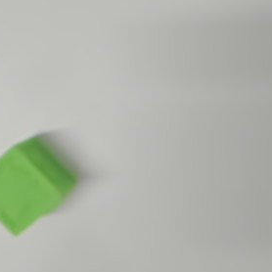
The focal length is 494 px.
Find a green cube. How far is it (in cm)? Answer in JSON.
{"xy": [23, 186], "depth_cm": 39.8}
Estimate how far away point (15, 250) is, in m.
0.465
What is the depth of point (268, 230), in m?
0.458
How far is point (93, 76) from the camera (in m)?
0.423
